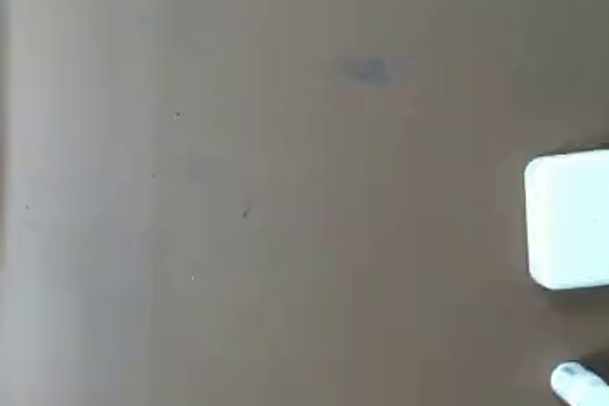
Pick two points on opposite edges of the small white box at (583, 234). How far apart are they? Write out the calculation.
Real size ≈ 10.5 cm
Edges: (580, 154), (586, 286)
Apparent size = √((586 - 580)² + (286 - 154)²) = 132 px
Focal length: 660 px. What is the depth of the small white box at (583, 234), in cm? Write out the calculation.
Depth = focal length × real size / apparent size = 660 × 10.5 / 132 = 52.5 cm
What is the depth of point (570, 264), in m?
0.520
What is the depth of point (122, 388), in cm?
59.2
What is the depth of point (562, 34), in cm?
52.9
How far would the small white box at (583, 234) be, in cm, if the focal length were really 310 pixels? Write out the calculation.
Depth = focal length × real size / apparent size = 310 × 10.5 / 132 = 24.7 cm
